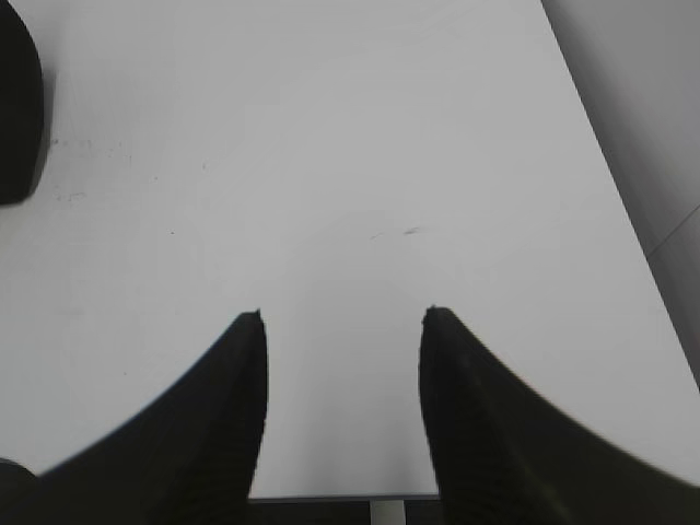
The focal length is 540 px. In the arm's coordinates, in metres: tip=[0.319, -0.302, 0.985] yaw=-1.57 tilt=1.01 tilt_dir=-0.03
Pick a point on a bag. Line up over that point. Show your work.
Bag: pixel (16, 108)
Spot straight below the gripper: (323, 496)
Error right in the image ≈ -0.212 m
Error up in the image ≈ 0.237 m
Image right, in the arm's axes = (cos(yaw), sin(yaw)) = (cos(-1.57), sin(-1.57)) = (0.001, -1.000)
Image up, in the arm's axes = (-sin(yaw), cos(yaw)) = (1.000, 0.001)
Move = error right × image right + error up × image up = -0.212 × (0.001, -1.000) + 0.237 × (1.000, 0.001) = (0.237, 0.212) m
New position = tip + move = (0.319, -0.302) + (0.237, 0.212) = (0.556, -0.090) m
Distance to move = √(0.237² + 0.212²) = 0.318 m
Lined up already (within 0.02 m)? 0.318 ≥ 0.02, so no
